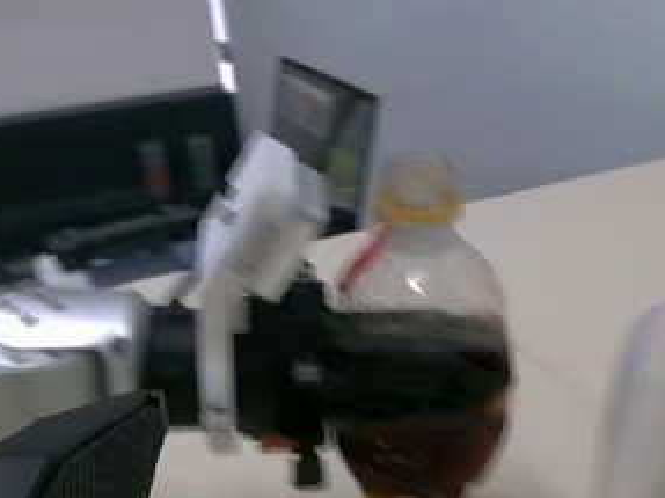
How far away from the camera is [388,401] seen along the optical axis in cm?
33.6

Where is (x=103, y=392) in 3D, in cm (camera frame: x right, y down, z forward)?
(-8.1, 5.1, 32.4)

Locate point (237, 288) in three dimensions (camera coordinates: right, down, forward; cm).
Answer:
(-3.4, 1.5, 32.8)

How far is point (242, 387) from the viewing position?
1.079 feet

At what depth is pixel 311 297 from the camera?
346 mm

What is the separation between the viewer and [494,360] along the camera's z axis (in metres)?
0.342

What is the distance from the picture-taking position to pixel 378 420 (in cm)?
34.2

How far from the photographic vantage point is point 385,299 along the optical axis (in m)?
0.351

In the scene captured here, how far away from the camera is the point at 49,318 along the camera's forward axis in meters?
0.327

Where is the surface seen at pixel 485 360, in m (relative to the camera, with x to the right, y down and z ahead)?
(0.058, 0.042, 0.340)

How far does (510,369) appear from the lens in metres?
0.348

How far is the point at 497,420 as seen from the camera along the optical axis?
1.180 feet
